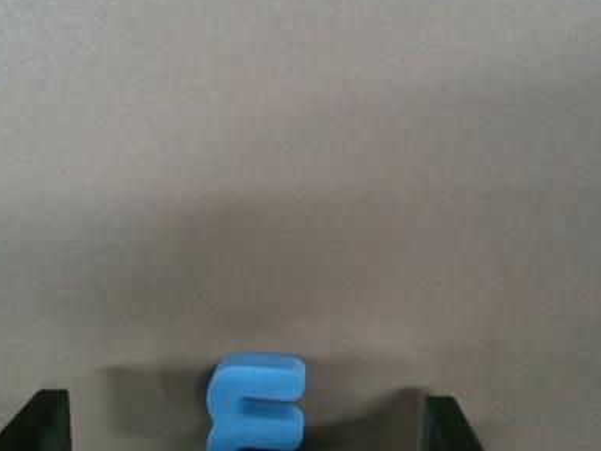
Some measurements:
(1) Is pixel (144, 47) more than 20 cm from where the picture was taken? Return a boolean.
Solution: False
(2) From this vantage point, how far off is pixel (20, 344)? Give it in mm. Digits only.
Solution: 156
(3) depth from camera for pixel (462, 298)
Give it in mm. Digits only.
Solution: 147
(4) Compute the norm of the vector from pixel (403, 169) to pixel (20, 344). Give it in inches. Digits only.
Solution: 4.2
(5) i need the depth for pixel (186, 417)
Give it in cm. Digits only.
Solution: 16.0
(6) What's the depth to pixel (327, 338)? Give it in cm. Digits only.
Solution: 15.2
